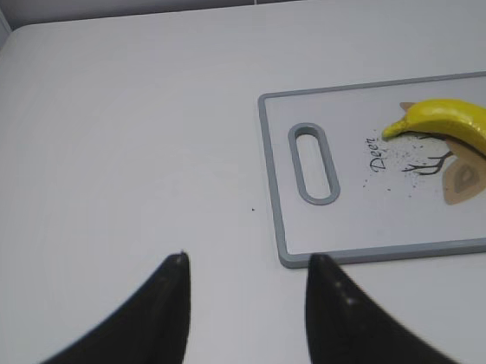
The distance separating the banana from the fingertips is 383 mm.
